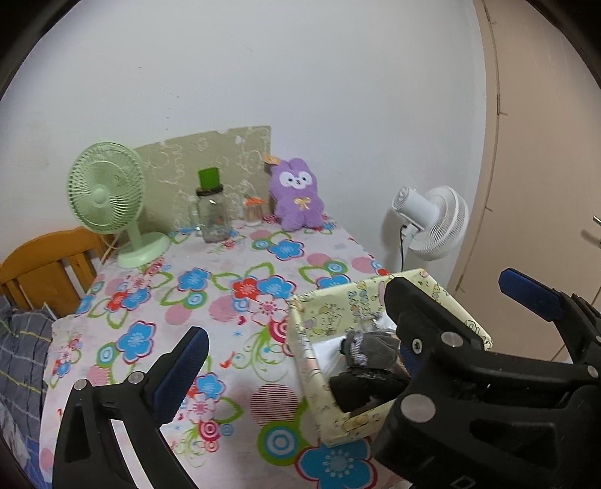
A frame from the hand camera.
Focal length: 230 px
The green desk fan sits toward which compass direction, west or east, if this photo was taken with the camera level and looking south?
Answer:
east
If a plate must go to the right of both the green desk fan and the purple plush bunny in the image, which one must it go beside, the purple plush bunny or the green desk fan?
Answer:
the purple plush bunny
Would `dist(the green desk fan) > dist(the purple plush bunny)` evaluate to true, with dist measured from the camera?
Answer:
no
